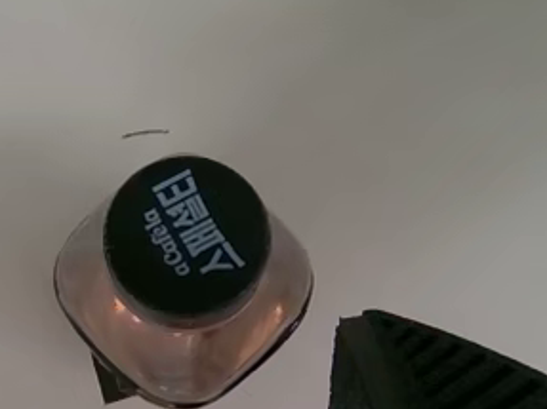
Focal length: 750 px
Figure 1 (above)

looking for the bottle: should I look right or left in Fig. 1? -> left
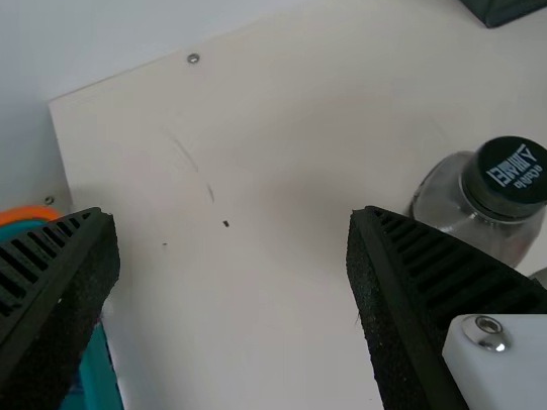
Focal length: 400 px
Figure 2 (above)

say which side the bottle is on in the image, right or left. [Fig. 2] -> right
